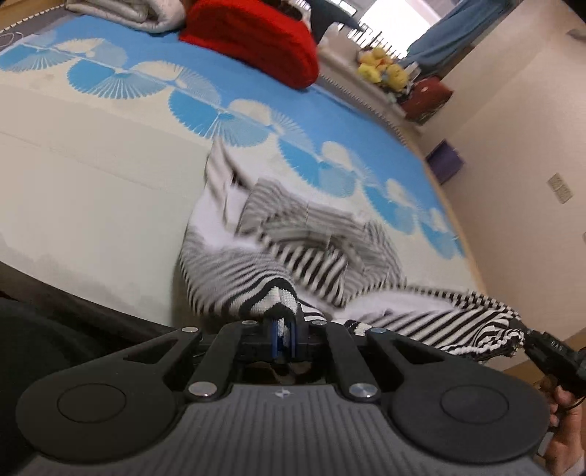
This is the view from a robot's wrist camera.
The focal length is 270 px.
**Question:** How much depth separates pixel x=169, y=415 from pixel x=444, y=129? Use a full sentence.
**Answer:** The extra depth of pixel x=444, y=129 over pixel x=169, y=415 is 152.5 centimetres.

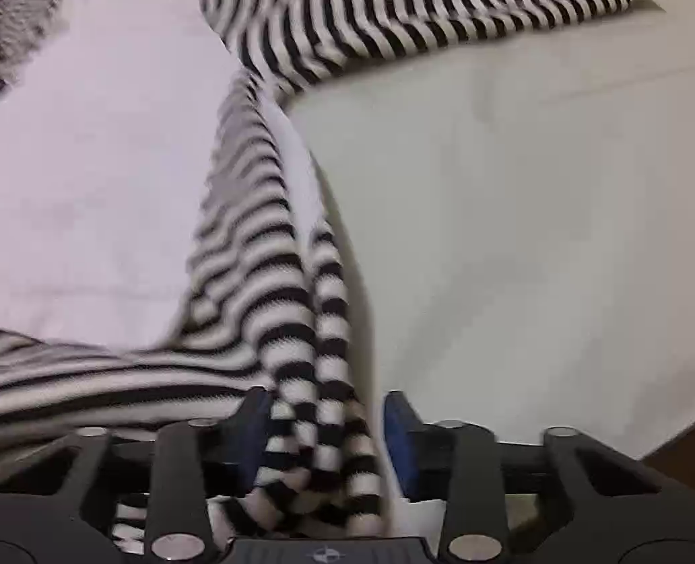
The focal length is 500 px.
**Question:** How much depth separates pixel x=279, y=357 from pixel x=196, y=109? Use a full sentence.
**Answer:** The extra depth of pixel x=196, y=109 over pixel x=279, y=357 is 11.4 centimetres.

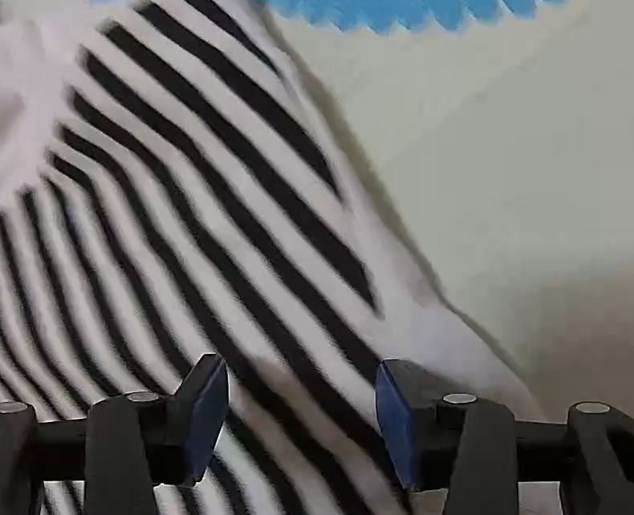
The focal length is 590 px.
**Question:** How much depth separates pixel x=607, y=189 from pixel x=438, y=18? Use a full sentence.
**Answer:** The extra depth of pixel x=438, y=18 over pixel x=607, y=189 is 3.5 centimetres.

